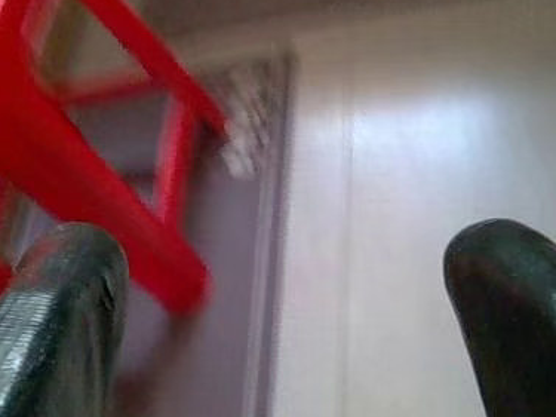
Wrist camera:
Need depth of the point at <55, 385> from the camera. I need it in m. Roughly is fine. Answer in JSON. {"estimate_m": 0.06}
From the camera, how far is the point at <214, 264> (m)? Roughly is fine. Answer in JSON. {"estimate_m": 0.88}
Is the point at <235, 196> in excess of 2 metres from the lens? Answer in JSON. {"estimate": false}
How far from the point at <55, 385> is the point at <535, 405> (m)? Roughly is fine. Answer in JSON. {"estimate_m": 0.06}
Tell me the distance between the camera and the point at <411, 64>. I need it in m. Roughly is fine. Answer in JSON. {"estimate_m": 0.94}
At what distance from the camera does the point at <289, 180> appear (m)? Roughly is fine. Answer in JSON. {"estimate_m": 0.91}
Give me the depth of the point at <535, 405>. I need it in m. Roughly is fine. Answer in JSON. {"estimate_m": 0.07}
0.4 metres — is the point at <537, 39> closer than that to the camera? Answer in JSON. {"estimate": false}
